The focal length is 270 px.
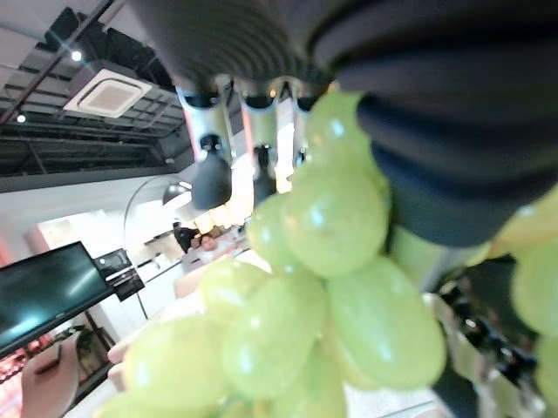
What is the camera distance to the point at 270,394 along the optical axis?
0.232ft

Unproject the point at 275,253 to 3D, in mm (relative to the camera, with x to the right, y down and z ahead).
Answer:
(-3, 9, 82)

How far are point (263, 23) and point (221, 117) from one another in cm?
6.3

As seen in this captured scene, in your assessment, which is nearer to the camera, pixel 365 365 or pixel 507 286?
pixel 365 365

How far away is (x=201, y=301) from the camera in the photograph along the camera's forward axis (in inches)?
3.74

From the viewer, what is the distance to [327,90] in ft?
0.326

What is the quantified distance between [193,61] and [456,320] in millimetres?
135

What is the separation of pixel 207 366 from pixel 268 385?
0.058 ft

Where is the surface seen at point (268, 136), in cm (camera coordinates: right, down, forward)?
(-0.9, -4.3, 13.3)

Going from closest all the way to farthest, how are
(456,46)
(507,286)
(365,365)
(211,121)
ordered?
1. (456,46)
2. (365,365)
3. (507,286)
4. (211,121)

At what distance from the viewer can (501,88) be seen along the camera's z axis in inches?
1.54

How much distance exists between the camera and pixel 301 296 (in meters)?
0.073

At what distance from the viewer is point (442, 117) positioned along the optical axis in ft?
0.147

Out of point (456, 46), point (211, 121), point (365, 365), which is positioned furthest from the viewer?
point (211, 121)

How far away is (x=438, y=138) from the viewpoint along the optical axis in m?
0.045

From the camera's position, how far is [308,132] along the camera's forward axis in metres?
0.084

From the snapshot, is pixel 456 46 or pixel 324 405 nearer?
pixel 456 46

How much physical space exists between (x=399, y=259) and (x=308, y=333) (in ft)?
0.101

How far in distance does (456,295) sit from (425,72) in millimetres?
105

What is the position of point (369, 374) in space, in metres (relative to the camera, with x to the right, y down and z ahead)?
(0.022, 0.040, 0.072)

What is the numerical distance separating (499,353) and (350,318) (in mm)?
75

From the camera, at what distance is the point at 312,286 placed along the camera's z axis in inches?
2.99

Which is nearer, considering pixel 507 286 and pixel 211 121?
pixel 507 286
